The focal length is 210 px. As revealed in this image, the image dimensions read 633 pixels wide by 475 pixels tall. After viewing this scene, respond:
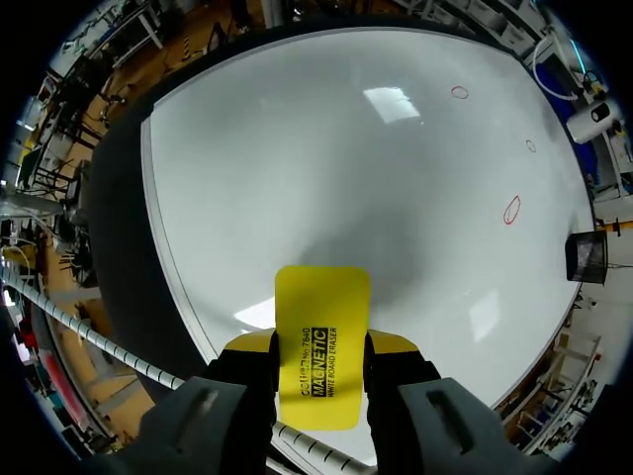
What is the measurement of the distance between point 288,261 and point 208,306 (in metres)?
0.080

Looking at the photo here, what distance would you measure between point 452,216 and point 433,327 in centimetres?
9.9

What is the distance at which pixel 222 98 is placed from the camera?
161 mm

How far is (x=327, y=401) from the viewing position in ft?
0.281

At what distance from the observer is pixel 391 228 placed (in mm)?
157

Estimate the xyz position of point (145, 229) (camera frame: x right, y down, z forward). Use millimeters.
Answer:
(-174, -13, 152)

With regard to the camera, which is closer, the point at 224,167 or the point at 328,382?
the point at 328,382

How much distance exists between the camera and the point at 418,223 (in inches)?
6.21

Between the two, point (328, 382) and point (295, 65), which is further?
point (295, 65)

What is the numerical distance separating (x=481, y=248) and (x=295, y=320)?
0.594 ft

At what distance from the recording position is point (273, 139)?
15.9 centimetres

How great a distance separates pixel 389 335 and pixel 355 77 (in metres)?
0.229

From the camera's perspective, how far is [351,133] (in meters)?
0.161

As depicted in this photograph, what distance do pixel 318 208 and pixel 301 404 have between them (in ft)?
0.433

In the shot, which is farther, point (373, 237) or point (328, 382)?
point (373, 237)

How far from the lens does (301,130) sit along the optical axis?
6.30 inches

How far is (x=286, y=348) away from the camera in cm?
9.1

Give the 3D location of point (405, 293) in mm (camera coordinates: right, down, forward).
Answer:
(67, 41, 154)

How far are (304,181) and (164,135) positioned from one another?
0.568 feet

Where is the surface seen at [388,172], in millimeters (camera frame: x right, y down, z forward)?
(55, -57, 160)

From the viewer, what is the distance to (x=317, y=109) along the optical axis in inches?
6.37
